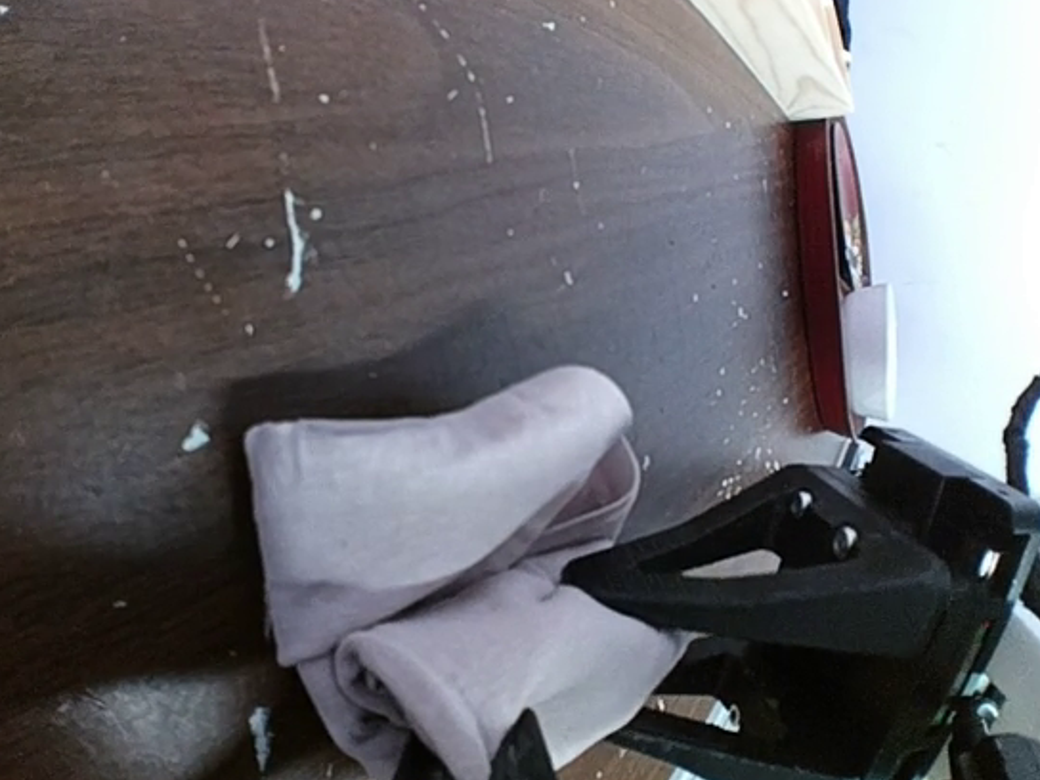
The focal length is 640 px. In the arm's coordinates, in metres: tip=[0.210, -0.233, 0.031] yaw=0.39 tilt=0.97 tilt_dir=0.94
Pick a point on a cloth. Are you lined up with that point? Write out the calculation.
Cloth: pixel (421, 536)
Going straight down, the gripper lands at: (371, 692)
Offset right in the image ≈ -0.002 m
Offset up in the image ≈ 0.032 m
Image right, in the arm's axes = (cos(yaw), sin(yaw)) = (cos(0.39), sin(0.39)) = (0.925, 0.380)
Image up, in the arm's axes = (-sin(yaw), cos(yaw)) = (-0.380, 0.925)
Move = offset right × image right + offset up × image up = -0.002 × (0.925, 0.380) + 0.032 × (-0.380, 0.925) = (-0.014, 0.029) m
Goal = tip + move = (0.210, -0.233) + (-0.014, 0.029) = (0.196, -0.204) m
Distance to move = √((-0.014)² + 0.029²) = 0.032 m
Lined up (within 0.02 m)? 0.032 ≥ 0.02, so no
